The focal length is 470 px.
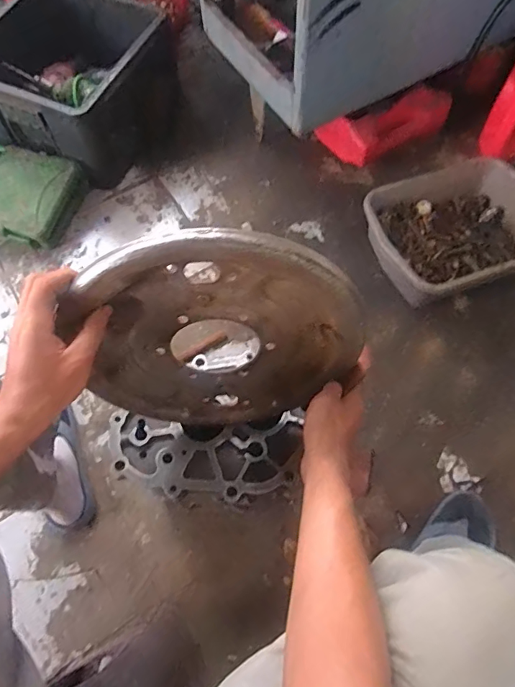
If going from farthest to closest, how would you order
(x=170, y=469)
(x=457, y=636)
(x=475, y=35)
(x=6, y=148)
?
(x=6, y=148)
(x=475, y=35)
(x=170, y=469)
(x=457, y=636)

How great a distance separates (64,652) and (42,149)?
101.8cm

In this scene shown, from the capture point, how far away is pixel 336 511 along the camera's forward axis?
15.31 inches

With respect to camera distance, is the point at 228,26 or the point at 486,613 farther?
the point at 228,26

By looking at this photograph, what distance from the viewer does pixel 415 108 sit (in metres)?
1.113

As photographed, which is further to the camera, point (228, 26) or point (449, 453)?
point (228, 26)

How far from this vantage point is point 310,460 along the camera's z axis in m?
0.447

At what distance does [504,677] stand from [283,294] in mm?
314

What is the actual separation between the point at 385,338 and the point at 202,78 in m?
0.930

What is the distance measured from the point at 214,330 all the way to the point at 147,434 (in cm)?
37.6

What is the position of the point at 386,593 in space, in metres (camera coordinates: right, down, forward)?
(0.097, 0.187, 0.357)

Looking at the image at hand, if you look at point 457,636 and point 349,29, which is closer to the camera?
point 457,636

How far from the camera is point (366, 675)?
273 mm

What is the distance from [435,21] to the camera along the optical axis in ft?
2.839

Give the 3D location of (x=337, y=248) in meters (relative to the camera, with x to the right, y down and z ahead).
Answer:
(0.179, -0.213, 1.053)

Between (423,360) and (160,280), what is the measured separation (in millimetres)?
670

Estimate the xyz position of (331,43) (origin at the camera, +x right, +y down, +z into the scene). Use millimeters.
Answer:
(127, -517, 805)

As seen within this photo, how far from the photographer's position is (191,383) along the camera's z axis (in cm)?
54.7

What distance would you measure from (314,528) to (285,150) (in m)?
0.985

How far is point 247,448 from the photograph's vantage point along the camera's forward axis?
1.984 ft

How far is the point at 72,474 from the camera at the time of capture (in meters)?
0.766

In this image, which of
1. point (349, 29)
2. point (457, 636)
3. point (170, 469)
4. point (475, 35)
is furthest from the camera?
point (475, 35)

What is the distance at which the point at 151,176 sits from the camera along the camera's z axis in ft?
3.725
